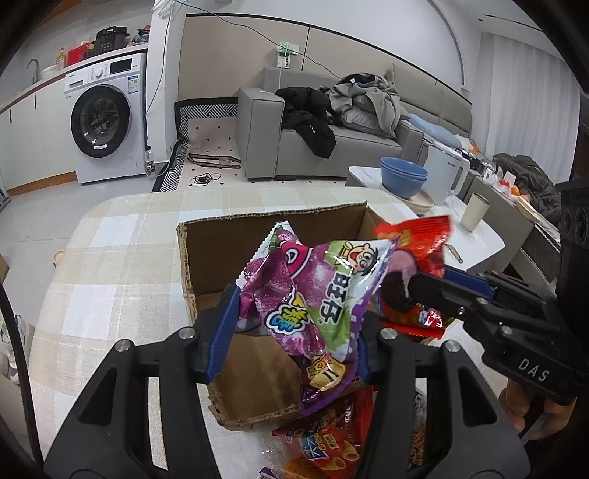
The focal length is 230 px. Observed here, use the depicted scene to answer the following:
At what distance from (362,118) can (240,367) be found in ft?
7.28

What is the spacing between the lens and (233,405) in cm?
19.4

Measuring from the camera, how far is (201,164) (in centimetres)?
193.2

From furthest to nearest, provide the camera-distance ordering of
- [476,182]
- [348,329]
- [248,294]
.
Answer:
[476,182], [248,294], [348,329]

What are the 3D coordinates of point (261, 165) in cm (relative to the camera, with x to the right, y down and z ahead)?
(-17.9, -49.5, 158.1)

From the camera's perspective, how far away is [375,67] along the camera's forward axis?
7.094ft

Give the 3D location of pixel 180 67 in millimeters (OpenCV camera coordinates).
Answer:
(-1163, -1824, 1777)

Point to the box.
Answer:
[257, 235]

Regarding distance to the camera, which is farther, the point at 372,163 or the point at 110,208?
the point at 372,163

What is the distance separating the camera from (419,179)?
787 millimetres

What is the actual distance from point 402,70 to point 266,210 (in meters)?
3.16

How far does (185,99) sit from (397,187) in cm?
240.8

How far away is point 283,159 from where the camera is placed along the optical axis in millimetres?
1627

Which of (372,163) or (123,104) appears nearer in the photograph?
(123,104)

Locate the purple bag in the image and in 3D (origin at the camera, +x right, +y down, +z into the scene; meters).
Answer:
[313, 294], at (0.013, 0.029, 0.107)

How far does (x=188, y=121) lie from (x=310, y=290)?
2696 millimetres

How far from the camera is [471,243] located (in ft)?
2.47

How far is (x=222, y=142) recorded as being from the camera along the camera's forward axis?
7.938 ft

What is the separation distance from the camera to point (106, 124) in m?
1.33
